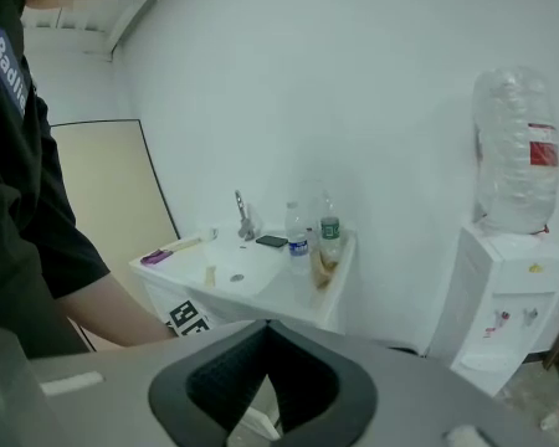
The point at 164,184 is how far from the camera? (Unit: cm) Answer in JSON.
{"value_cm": 129.2}
The point at 138,113 is how far from the camera? (Unit: cm) Answer in JSON.
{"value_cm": 123.6}
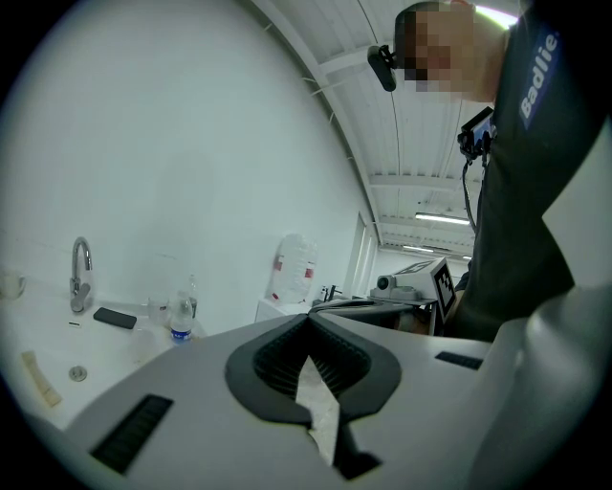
The point at 268,285 is how far from the camera? (Unit: cm) Answer in JSON.
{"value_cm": 96.6}
The point at 294,120 is how far from the camera? (Unit: cm) Answer in JSON.
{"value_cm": 94.1}
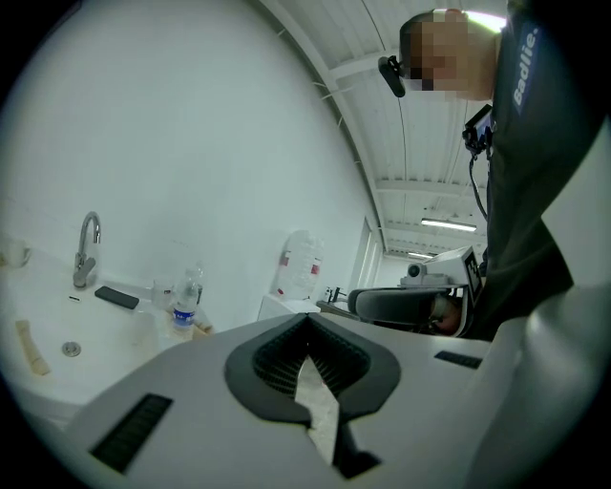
The point at 325,142 is how far from the camera? (Unit: cm) Answer in JSON.
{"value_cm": 127.1}
The point at 326,257 is how far from the camera? (Unit: cm) Answer in JSON.
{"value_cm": 158.6}
